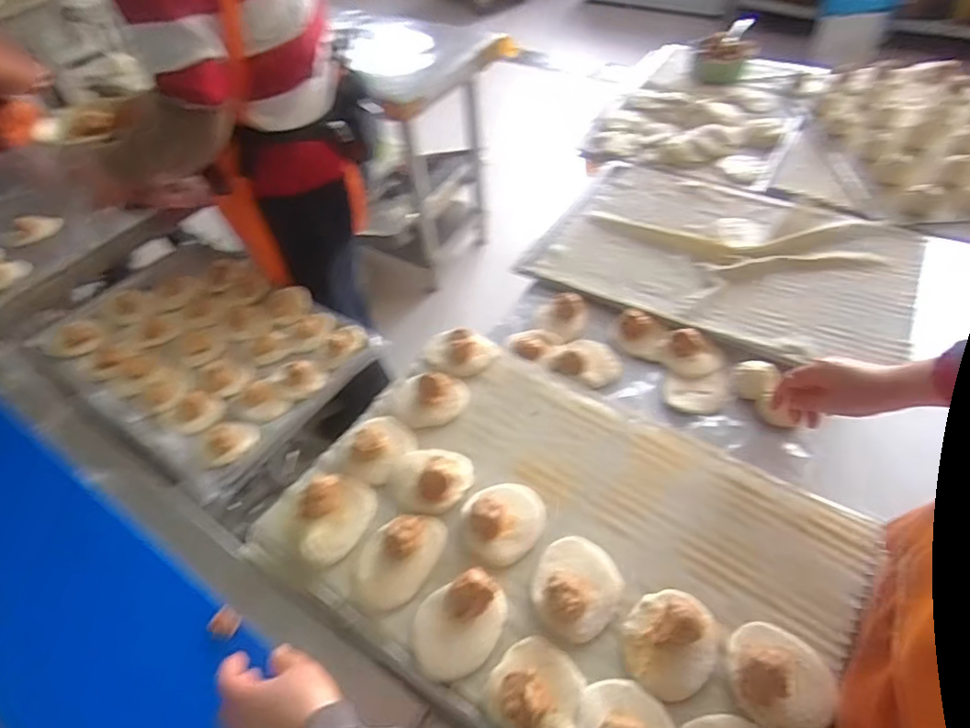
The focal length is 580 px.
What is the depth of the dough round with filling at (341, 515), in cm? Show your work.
Edge pixels: (326, 473), (326, 567)
Actual size ≈ 11.0 cm
Size in pixels = 567 − 473 = 94 px
Depth = focal length × actual size ÷ size in pixels = 580 × 11.0 ÷ 94 = 67.9 cm
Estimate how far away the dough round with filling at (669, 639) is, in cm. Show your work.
Edge pixels: (669, 589), (669, 703)
Actual size ≈ 11.1 cm
Size in pixels = 703 − 589 = 114 px
Depth = focal length × actual size ÷ size in pixels = 580 × 11.1 ÷ 114 = 56.5 cm
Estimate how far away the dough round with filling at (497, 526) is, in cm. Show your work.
Edge pixels: (460, 526), (545, 526)
Actual size ≈ 9.7 cm
Size in pixels = 545 − 460 = 85 px
Depth = focal length × actual size ÷ size in pixels = 580 × 9.7 ÷ 85 = 66.2 cm
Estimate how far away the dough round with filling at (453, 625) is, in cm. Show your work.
Edge pixels: (413, 656), (506, 597)
Actual size ≈ 11.0 cm
Size in pixels = √((506 − 413)² + (656 − 597)²) = 110 px
Depth = focal length × actual size ÷ size in pixels = 580 × 11.0 ÷ 110 = 58.0 cm
